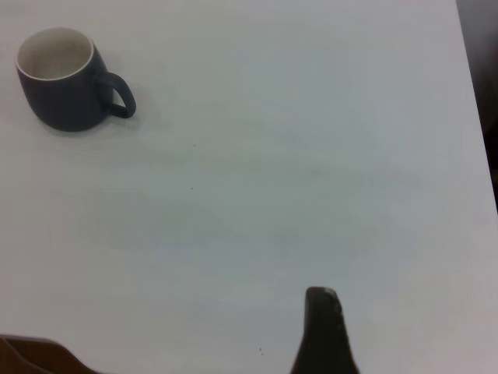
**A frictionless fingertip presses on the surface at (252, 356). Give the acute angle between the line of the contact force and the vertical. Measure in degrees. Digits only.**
0

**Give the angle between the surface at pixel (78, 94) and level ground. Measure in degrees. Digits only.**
89

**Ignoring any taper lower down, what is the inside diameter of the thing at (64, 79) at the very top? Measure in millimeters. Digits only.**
77

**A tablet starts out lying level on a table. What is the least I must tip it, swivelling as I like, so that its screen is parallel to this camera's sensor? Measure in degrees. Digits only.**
29

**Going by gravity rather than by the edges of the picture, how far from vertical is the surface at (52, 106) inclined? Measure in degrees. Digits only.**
1

